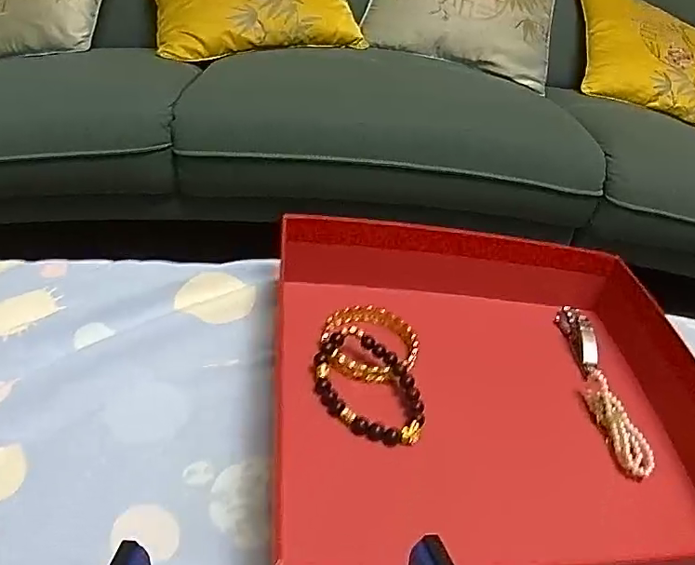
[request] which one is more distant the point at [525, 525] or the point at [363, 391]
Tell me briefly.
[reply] The point at [363, 391] is more distant.
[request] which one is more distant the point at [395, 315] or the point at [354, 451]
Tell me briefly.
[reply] The point at [395, 315] is more distant.
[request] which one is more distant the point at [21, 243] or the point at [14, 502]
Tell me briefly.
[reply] The point at [21, 243] is more distant.
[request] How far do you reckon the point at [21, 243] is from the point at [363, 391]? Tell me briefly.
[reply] Just about 99.5 centimeters.
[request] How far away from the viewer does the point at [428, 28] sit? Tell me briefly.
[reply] 115.5 centimeters or so.
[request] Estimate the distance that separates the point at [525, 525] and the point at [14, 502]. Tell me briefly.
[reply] They're about 23.3 centimeters apart.
